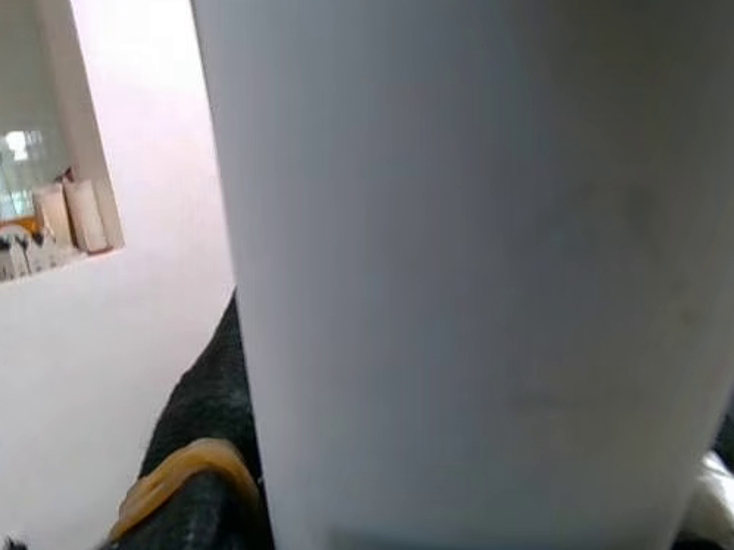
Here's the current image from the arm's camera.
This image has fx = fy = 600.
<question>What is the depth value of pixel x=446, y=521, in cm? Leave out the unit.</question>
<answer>6.8</answer>
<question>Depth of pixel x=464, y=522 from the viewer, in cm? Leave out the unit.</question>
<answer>6.8</answer>
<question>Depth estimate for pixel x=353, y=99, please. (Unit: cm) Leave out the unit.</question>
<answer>5.0</answer>
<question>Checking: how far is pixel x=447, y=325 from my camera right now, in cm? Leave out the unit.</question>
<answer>5.7</answer>
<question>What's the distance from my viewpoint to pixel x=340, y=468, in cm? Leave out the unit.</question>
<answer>6.9</answer>
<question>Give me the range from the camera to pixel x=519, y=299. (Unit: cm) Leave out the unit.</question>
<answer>5.5</answer>
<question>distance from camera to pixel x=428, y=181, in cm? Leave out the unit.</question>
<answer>5.1</answer>
